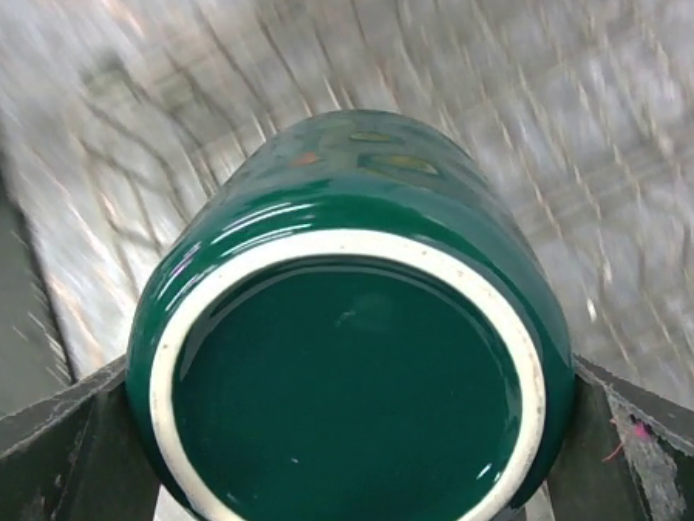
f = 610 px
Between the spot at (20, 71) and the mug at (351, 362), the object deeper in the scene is the spot at (20, 71).
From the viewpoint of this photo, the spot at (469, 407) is 10.4 cm away.
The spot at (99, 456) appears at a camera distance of 10.1 cm.
